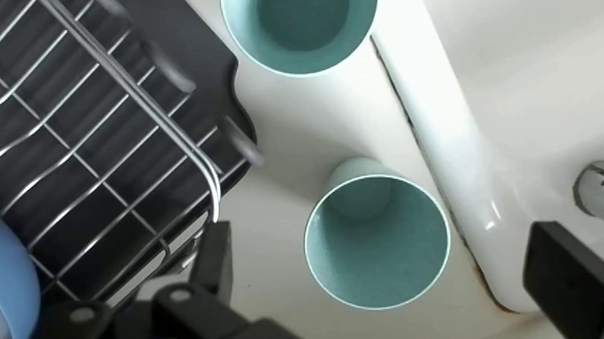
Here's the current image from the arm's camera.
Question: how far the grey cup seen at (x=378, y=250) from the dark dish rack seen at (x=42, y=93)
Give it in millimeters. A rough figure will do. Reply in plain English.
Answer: ~275 mm

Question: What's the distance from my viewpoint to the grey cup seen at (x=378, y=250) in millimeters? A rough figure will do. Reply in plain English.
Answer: About 412 mm from the camera.

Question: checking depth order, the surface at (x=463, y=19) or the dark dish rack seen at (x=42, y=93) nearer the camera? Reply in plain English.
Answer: That's the dark dish rack seen at (x=42, y=93).

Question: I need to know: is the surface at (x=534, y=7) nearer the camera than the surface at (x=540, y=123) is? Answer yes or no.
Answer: no

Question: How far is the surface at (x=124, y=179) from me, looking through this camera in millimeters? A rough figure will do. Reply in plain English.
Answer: Depth: 413 mm.

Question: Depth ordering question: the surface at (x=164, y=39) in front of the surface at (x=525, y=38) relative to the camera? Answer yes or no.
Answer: yes

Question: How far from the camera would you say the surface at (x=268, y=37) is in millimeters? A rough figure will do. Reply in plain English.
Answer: Depth: 371 mm.

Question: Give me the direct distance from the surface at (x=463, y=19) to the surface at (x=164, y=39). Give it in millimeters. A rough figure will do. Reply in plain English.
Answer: ~341 mm

